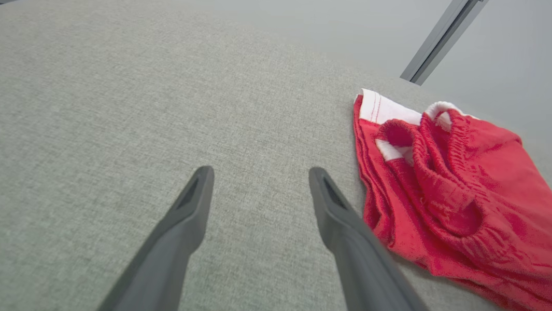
Depth of the spot at pixel (197, 148) from the viewer, in meters?
Somewhere near 0.171m.
please estimate depth for the spot at pixel (301, 178)
[meters]
0.177m or so.
the camera and the garment seen at (457, 195) more than 0.06m apart?
yes
For this photo, is the spot at pixel (504, 199) or the spot at pixel (453, 79) closer to the camera?
The closer one is the spot at pixel (504, 199).
